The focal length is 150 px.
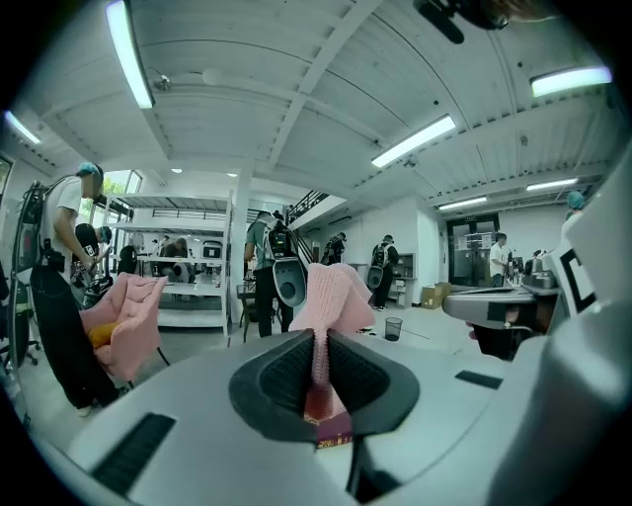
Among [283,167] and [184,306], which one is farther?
[283,167]

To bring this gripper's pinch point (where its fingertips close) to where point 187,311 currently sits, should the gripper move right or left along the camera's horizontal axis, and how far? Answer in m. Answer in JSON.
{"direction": "left", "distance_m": 2.011}

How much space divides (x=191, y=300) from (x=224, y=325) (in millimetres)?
1039

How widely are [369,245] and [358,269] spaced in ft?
2.582

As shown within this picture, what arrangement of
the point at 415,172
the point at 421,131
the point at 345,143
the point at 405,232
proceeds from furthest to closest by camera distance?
the point at 405,232, the point at 415,172, the point at 345,143, the point at 421,131

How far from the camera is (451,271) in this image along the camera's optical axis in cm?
401.0

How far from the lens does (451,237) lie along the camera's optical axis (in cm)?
409.2

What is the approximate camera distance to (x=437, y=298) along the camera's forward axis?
2856 millimetres

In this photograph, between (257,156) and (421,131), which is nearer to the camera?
(421,131)

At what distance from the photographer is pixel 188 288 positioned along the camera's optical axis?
1.657 meters

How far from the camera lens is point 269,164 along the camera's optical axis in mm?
2479

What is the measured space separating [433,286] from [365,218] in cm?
272.8

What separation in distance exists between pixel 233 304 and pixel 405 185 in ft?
13.980

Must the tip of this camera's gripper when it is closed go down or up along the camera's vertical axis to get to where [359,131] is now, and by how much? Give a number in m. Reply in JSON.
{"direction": "up", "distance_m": 1.819}

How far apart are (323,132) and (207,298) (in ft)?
10.963

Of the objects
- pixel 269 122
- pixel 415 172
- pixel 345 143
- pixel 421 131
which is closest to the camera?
pixel 421 131

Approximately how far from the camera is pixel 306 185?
301.5 centimetres

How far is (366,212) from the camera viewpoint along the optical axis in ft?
14.884

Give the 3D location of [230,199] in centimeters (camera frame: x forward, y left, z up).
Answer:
(182.8, 122.0, 78.7)

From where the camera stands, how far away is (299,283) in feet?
4.505

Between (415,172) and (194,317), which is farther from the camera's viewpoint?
(415,172)

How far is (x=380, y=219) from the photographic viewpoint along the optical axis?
4.098m

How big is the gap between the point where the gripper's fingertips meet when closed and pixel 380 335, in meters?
2.262

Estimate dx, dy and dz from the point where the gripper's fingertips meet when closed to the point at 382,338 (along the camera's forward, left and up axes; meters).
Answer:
(1.701, -0.874, -1.087)

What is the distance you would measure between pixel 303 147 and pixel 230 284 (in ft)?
8.233

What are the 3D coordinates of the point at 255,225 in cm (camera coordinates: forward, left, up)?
(151.7, 67.8, 32.1)

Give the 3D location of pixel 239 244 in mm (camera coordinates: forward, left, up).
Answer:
(2279, 1295, 182)
